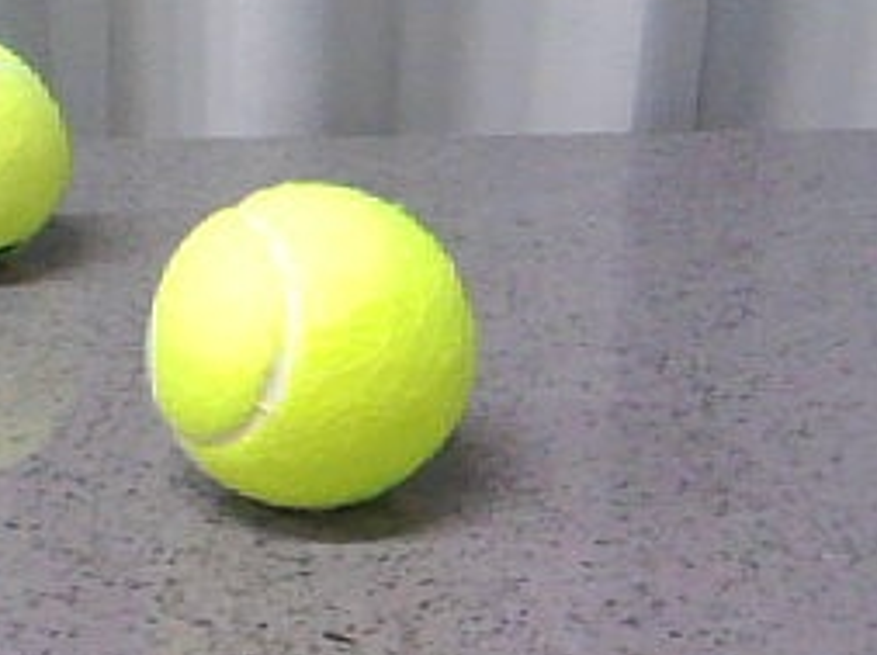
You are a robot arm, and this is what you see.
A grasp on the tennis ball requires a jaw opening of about 0.07 m.
